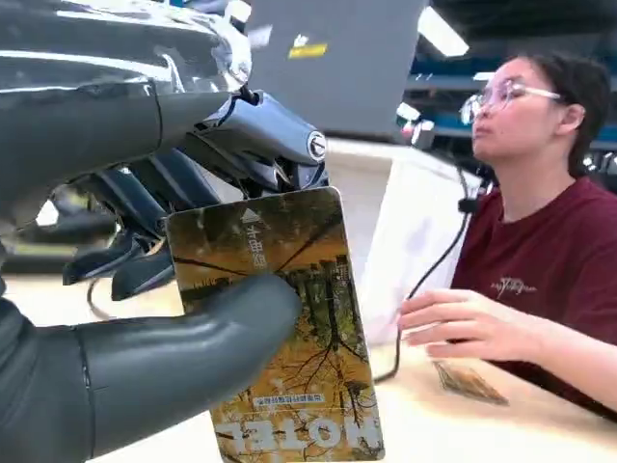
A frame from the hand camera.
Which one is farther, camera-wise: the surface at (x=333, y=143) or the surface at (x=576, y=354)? the surface at (x=333, y=143)
